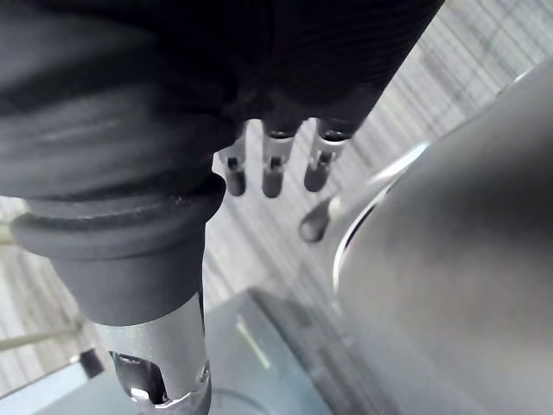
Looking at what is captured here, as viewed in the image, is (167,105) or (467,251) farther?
(467,251)

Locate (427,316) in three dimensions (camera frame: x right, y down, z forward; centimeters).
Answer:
(5.8, 3.6, 9.6)

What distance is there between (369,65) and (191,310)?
8.6 cm

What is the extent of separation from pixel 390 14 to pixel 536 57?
27.15 inches

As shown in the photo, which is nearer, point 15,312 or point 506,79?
point 506,79

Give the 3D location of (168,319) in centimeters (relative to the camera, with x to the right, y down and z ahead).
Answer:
(-2.6, 2.6, 6.8)

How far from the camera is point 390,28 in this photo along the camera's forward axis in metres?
0.062

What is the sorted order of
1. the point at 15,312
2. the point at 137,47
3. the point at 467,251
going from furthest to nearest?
the point at 15,312, the point at 467,251, the point at 137,47

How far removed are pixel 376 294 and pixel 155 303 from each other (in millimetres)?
95

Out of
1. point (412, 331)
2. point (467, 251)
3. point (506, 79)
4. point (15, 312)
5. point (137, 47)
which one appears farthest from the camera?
point (15, 312)

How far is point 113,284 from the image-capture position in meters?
0.059

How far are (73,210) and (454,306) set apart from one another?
0.111m

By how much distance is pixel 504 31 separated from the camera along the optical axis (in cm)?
48.9

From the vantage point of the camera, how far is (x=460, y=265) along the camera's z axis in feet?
0.279

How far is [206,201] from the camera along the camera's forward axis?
6.1 cm

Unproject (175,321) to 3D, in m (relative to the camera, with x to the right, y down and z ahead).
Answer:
(-0.025, 0.027, 0.070)

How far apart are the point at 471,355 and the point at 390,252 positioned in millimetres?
64

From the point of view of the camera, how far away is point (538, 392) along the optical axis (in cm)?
10.1

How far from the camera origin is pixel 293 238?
608 mm

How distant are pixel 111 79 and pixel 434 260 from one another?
0.104 meters

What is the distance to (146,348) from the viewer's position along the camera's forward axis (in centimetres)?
7.0

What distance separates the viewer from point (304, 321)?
60.9cm

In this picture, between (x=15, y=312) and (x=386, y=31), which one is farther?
(x=15, y=312)
